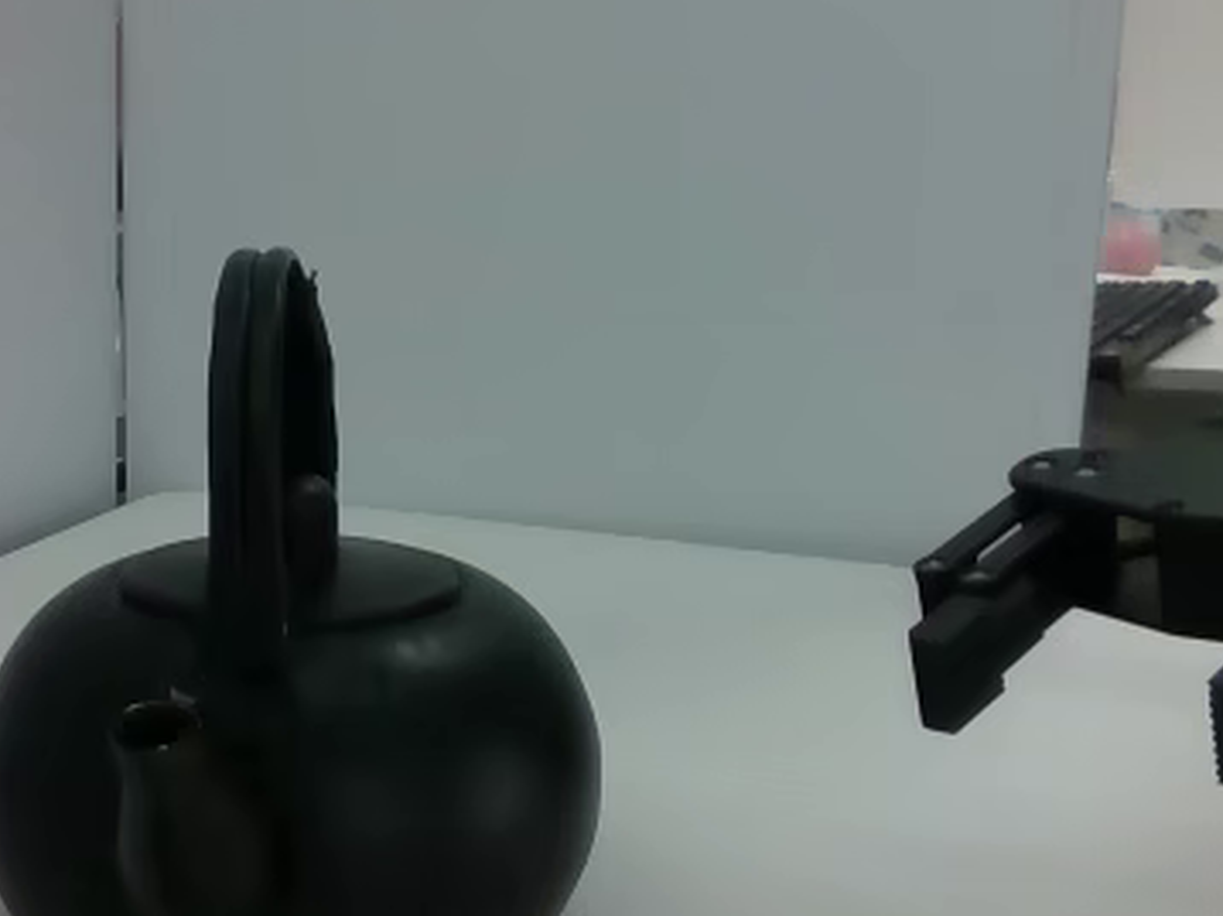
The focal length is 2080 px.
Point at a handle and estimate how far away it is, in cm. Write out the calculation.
Position in the image: (271, 370)
Edges: (273, 251), (273, 668)
Span in pixels = 668 − 251 = 417 px
Real span ≈ 7.9 cm
Depth = focal length × real span ÷ span in pixels = 2080 × 7.9 ÷ 417 = 39.4 cm
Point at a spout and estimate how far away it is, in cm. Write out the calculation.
Position in the image: (196, 849)
Edges: (120, 829), (263, 824)
Span in pixels = √((263 − 120)² + (829 − 824)²) = 143 px
Real span ≈ 2.4 cm
Depth = focal length × real span ÷ span in pixels = 2080 × 2.4 ÷ 143 = 34.9 cm
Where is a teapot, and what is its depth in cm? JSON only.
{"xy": [285, 763], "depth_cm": 37.7}
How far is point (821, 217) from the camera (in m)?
0.809
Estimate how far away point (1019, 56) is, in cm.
77.2
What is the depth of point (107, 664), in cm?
40.6
